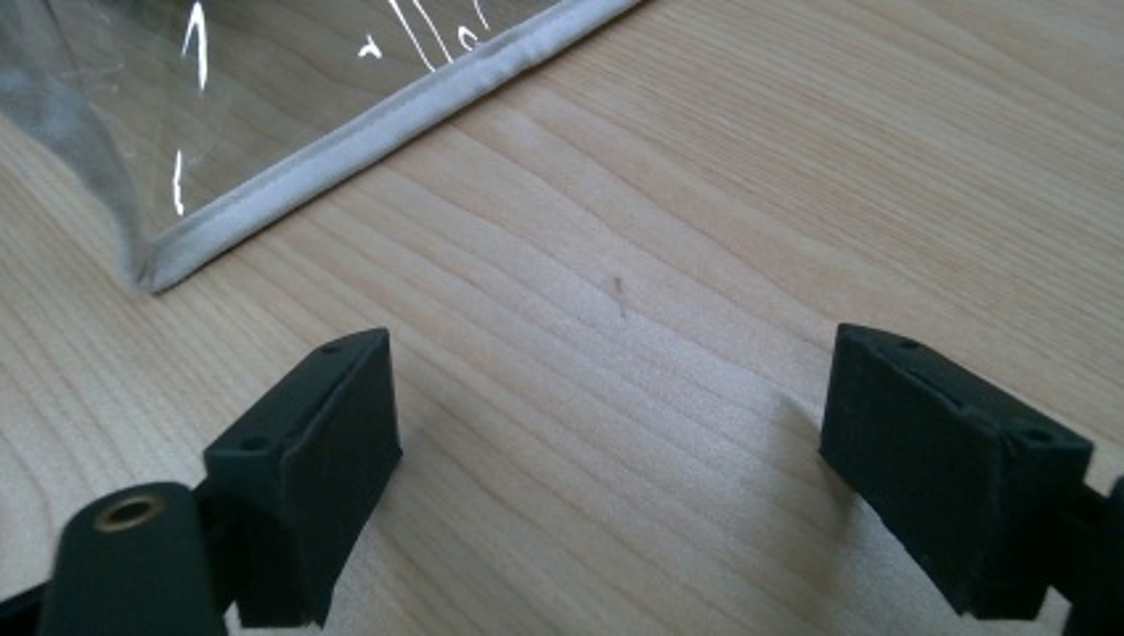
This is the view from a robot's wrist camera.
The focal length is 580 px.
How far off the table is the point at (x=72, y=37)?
approximately 0.0 cm

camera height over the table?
approximately 10.3 cm

